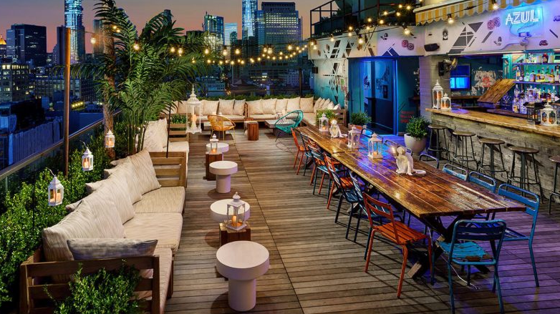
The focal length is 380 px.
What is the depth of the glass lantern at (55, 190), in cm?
305.3
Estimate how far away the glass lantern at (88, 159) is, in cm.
394.5
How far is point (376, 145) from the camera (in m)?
5.406
